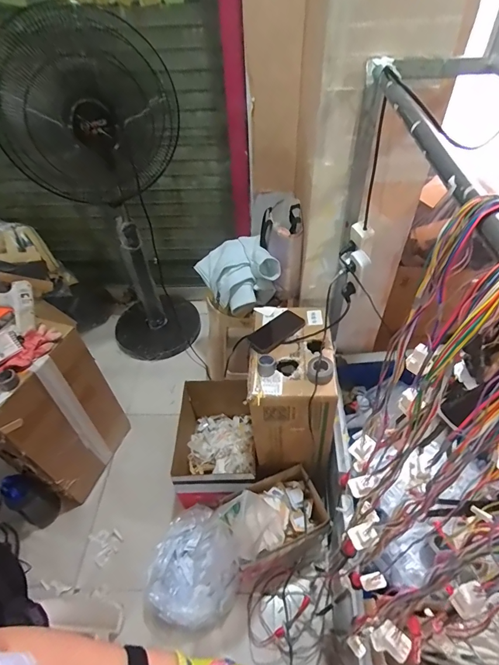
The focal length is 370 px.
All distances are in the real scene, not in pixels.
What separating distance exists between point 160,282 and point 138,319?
0.222m

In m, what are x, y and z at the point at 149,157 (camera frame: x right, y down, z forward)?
(-0.351, -0.613, 1.298)

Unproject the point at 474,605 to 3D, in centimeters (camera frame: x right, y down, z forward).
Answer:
(18.4, 22.4, 30.4)

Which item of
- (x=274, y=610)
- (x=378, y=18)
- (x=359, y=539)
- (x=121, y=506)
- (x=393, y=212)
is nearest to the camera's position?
(x=359, y=539)

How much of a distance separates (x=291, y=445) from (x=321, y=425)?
128 millimetres

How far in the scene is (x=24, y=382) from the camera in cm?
96.1

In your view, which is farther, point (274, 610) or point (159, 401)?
point (159, 401)

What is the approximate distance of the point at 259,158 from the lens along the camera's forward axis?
1.394 metres

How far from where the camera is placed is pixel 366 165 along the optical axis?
2.787 feet

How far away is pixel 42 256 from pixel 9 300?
0.732 meters

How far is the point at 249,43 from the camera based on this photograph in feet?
3.907

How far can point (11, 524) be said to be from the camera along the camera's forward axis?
129.2 cm

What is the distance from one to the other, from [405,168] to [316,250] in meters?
0.289

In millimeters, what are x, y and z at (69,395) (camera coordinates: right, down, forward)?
(-536, 187, 1105)

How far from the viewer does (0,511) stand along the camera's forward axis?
129.6 centimetres

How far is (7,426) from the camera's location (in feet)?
3.081

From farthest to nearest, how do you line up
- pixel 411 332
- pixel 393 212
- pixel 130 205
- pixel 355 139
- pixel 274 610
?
pixel 130 205 > pixel 274 610 > pixel 393 212 > pixel 355 139 > pixel 411 332

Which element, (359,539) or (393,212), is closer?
(359,539)

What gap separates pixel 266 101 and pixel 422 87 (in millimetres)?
690

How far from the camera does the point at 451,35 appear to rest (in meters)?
0.707

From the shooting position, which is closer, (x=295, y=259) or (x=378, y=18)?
(x=378, y=18)

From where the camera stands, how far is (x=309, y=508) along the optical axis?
111.0 centimetres

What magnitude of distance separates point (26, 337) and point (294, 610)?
3.571 feet
